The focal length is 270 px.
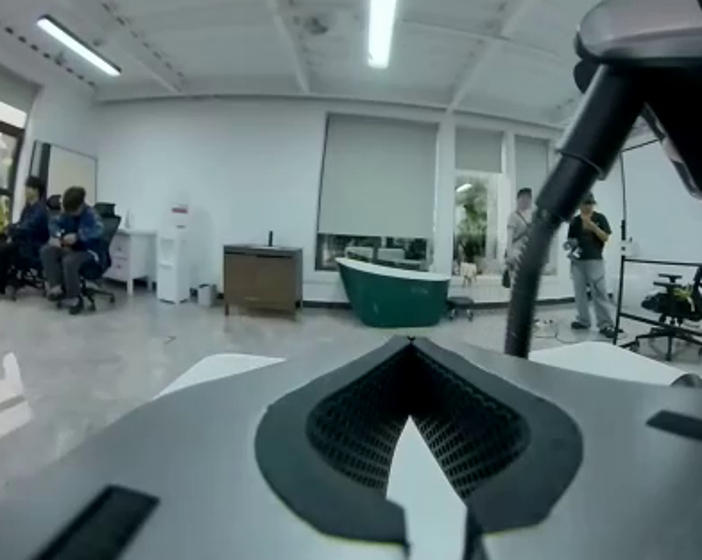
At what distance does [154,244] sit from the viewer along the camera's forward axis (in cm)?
335.9

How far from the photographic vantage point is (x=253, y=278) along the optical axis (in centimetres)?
290.1

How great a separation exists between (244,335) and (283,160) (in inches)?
84.21

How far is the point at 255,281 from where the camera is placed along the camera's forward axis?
291.0 centimetres

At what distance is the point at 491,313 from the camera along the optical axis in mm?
3194

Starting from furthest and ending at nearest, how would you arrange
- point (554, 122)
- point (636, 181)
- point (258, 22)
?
1. point (554, 122)
2. point (258, 22)
3. point (636, 181)

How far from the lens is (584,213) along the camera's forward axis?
2124 millimetres

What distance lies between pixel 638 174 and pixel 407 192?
8.484 feet

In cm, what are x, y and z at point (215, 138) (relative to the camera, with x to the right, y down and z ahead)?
(-188.5, -176.3, 319.1)

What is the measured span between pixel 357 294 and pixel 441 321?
3.353ft

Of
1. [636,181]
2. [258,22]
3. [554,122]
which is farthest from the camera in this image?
[554,122]

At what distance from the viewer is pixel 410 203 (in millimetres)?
3361

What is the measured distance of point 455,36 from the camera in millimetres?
1695

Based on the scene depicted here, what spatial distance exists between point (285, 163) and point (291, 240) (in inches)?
38.95

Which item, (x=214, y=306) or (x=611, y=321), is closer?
(x=611, y=321)

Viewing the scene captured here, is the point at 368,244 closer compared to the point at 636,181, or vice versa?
the point at 636,181

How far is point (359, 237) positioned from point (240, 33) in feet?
8.832

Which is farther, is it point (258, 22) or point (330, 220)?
point (330, 220)

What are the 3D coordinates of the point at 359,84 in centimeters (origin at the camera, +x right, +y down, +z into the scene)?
(1.5, -237.2, 277.0)

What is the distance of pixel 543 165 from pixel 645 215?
2.475 m

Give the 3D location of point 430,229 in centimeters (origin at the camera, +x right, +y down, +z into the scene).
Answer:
(104.8, -64.3, 343.1)

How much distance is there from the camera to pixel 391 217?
3410mm

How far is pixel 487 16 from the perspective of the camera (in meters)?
1.350
